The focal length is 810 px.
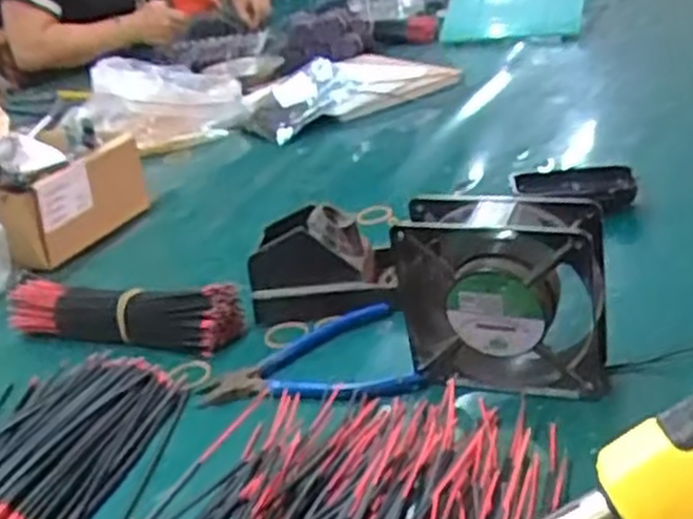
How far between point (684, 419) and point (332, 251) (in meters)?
0.42

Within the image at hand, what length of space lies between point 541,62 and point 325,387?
35.40 inches

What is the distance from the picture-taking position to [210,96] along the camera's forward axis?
1.19 m

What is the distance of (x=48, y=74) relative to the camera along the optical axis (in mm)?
1712

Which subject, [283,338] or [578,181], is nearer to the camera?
[283,338]

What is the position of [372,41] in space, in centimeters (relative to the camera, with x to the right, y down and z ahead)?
(4.8, -39.4, 147.1)

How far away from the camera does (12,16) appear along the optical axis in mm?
1742

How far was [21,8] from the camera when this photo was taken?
168.1 cm

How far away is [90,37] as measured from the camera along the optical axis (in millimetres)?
1721

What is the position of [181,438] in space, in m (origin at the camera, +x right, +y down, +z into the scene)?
(-0.106, 0.115, 0.534)

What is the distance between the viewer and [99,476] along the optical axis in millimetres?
502

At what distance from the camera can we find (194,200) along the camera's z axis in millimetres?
965

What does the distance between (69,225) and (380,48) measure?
2.655 feet

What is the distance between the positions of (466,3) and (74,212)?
0.84 m

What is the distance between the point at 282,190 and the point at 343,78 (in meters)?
0.27

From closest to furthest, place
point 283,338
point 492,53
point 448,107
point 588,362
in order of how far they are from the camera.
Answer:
point 588,362, point 283,338, point 448,107, point 492,53

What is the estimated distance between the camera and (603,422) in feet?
1.55

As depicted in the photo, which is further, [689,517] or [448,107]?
[448,107]

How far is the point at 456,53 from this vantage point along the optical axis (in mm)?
1355

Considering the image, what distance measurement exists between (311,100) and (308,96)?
1.5 cm

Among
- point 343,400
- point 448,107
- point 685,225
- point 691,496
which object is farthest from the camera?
point 448,107

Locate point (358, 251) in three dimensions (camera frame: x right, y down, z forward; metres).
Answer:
(0.009, -0.006, 0.627)

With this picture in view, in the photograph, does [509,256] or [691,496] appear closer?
[691,496]
